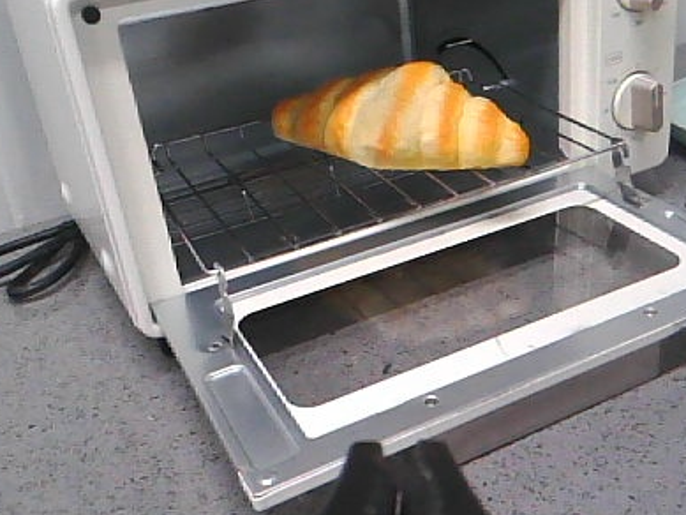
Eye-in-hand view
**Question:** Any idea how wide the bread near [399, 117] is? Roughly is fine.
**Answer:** It's about 6 centimeters across.

